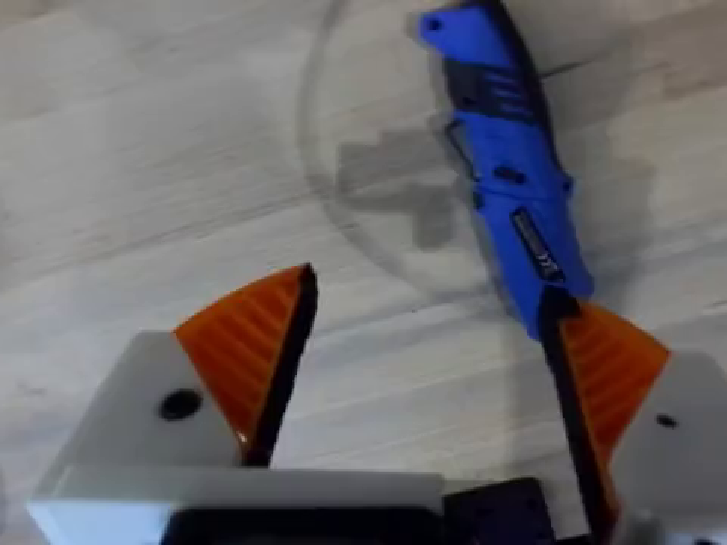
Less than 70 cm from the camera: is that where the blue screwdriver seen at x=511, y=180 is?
yep
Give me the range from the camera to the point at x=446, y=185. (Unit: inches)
12.9 in
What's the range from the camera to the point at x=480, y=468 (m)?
0.403 m
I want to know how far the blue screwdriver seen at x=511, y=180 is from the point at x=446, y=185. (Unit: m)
0.052 m
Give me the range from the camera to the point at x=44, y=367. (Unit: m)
0.401 m
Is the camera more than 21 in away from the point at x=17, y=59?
nope
